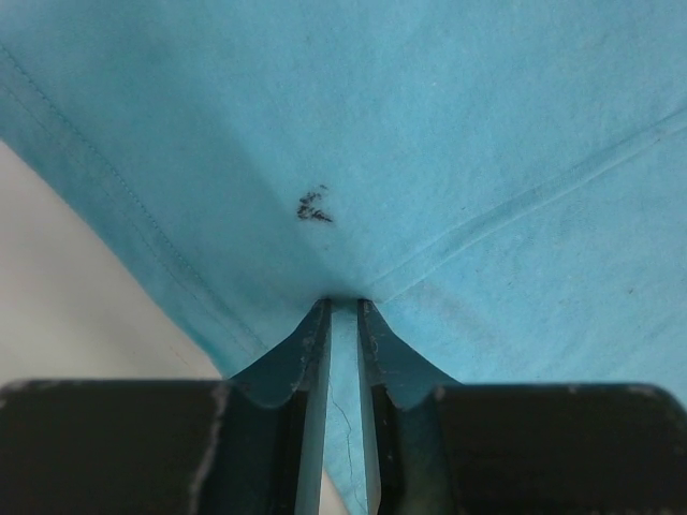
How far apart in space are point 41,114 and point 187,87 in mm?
46

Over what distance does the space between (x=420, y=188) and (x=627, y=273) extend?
0.089 m

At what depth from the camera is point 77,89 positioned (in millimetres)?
121

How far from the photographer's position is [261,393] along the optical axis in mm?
70

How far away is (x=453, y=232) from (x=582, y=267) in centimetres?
5.3

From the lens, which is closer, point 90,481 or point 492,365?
point 90,481

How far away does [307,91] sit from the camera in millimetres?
124

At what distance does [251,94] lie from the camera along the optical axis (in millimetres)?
124

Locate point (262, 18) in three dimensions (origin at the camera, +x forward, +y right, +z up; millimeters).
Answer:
(114, -24, 67)

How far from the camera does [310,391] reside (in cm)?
7.3

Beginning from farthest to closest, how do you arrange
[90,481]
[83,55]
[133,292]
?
1. [133,292]
2. [83,55]
3. [90,481]

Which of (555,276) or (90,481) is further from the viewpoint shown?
(555,276)

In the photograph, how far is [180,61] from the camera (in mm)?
118

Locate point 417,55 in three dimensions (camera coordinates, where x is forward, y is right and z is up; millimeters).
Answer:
(121, 20, 60)

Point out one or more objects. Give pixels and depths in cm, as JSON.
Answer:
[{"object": "turquoise cloth", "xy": [451, 130], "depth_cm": 13.1}]

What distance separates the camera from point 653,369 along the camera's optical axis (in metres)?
0.173

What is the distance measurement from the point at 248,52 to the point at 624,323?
0.171m

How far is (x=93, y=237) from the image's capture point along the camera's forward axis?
0.471ft
